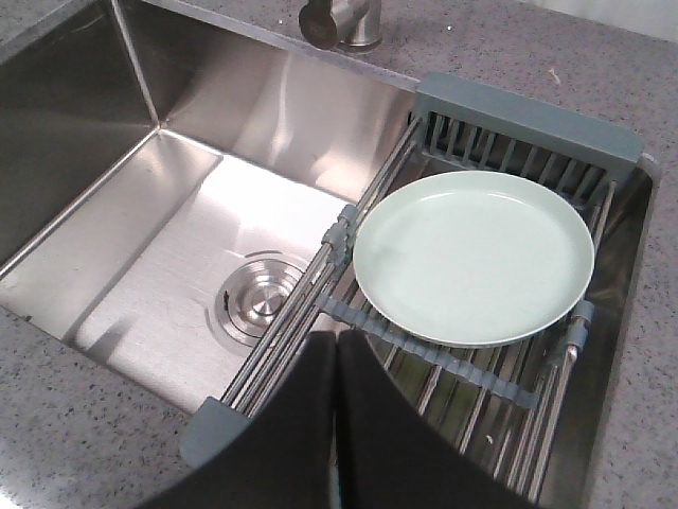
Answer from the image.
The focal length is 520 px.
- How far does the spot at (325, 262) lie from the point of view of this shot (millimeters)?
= 408
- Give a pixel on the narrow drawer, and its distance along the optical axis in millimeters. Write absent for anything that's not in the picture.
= absent
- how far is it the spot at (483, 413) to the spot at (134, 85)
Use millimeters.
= 562
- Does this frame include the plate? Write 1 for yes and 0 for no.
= 1
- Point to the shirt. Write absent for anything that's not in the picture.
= absent
